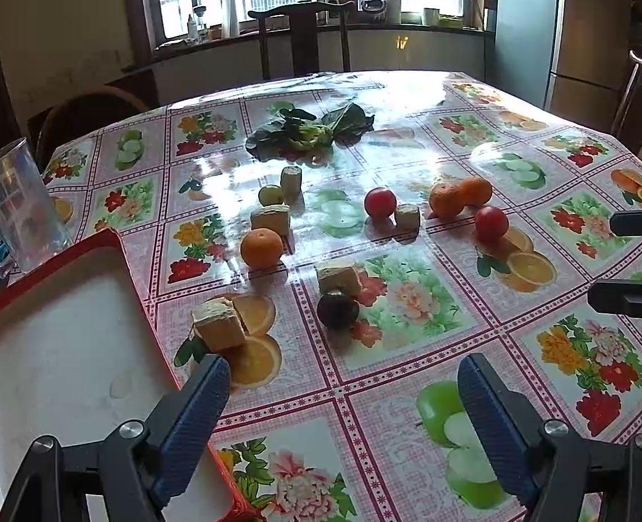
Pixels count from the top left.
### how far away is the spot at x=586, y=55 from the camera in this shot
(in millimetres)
980 millimetres

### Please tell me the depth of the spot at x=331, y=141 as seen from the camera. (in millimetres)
448 millimetres

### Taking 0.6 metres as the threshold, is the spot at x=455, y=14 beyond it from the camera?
yes

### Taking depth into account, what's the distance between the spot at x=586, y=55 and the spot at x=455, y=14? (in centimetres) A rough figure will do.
79 centimetres

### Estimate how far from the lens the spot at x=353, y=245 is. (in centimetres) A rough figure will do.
30 centimetres

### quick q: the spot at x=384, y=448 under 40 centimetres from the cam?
yes

